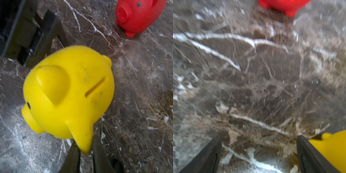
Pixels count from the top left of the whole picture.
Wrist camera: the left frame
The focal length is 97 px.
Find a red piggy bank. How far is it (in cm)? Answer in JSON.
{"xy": [138, 15], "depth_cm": 21.6}
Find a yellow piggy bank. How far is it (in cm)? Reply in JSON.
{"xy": [68, 92], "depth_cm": 7.6}
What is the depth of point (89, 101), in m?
0.081
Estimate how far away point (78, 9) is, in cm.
29.5
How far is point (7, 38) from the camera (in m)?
0.101
